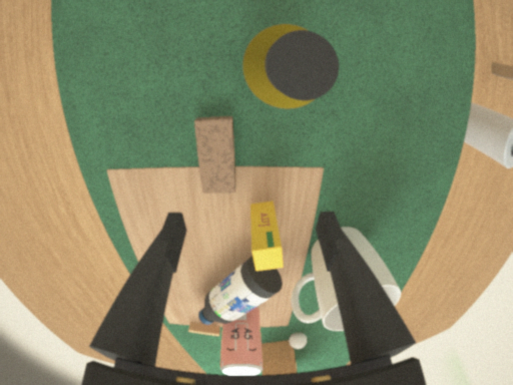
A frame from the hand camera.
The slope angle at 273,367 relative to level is 90°.
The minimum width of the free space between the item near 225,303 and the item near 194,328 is 0.08m.
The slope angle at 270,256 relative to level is 0°.
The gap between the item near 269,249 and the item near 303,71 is 0.12m.
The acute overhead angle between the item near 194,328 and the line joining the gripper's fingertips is 13°.
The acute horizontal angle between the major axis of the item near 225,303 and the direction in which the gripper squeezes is 51°.
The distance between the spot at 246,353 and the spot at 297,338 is 0.19m.
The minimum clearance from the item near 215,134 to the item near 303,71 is 0.03m.
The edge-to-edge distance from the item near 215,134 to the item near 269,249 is 0.03m.
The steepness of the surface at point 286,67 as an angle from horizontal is 0°.
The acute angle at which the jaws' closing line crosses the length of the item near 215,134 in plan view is 89°.
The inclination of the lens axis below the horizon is 59°.
